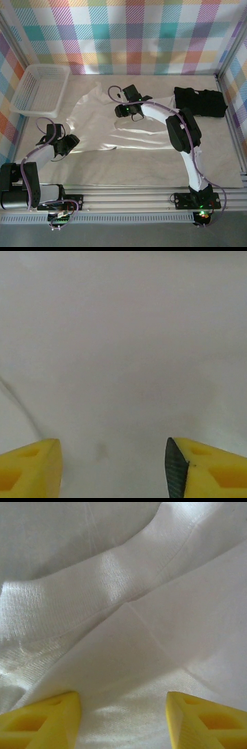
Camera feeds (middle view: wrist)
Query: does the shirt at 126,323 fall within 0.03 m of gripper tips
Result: nope
